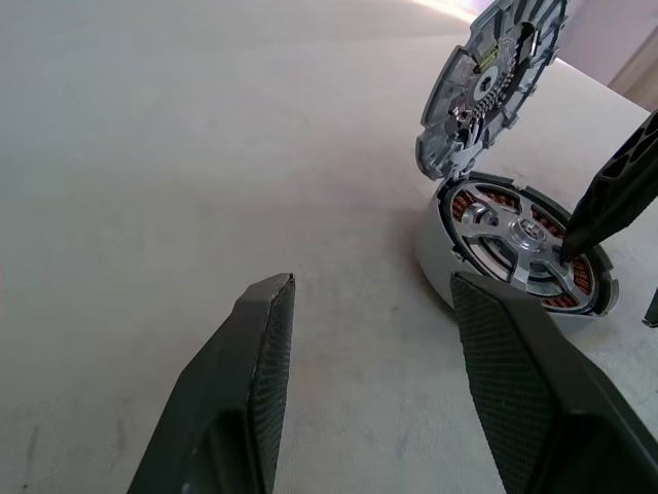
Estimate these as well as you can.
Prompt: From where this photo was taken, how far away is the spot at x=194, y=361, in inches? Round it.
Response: Around 3 inches.

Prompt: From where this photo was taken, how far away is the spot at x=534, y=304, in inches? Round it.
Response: Around 3 inches.

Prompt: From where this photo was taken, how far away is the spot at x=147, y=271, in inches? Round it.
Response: Around 6 inches.

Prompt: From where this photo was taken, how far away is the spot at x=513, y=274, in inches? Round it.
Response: Around 7 inches.

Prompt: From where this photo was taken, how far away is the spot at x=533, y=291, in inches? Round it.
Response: Around 7 inches.

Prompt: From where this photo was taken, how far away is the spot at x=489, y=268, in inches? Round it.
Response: Around 7 inches.

